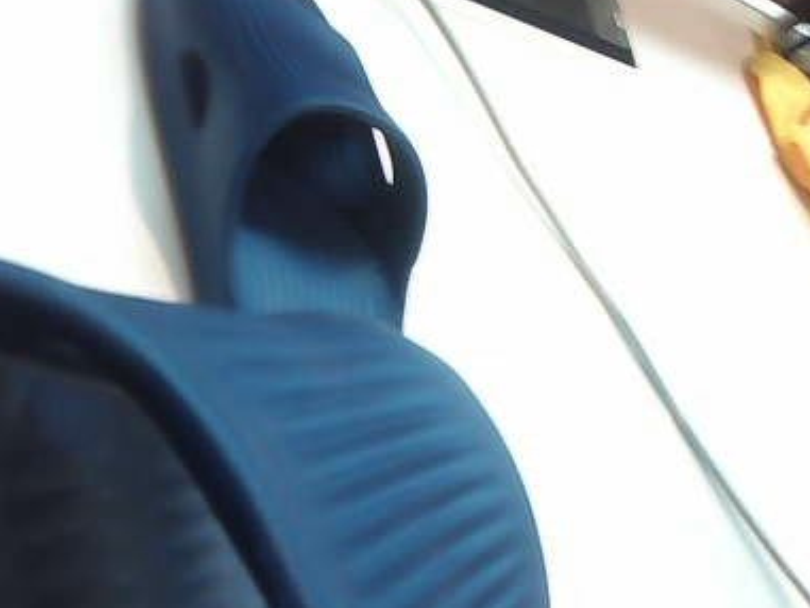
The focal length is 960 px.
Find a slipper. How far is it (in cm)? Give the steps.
Position in the image: (294, 173)
Edge pixels: (167, 160), (382, 110)
Size in pixels = sqrt((382 - 167)^2 + (160 - 110)^2) = 221 px
Physical size: about 9.5 cm
Distance from the camera = focal length * physical size / size in pixels = 960 * 9.5 / 221 = 41.3 cm
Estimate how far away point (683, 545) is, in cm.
58.7
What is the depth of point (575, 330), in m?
0.589
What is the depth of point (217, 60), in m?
0.404
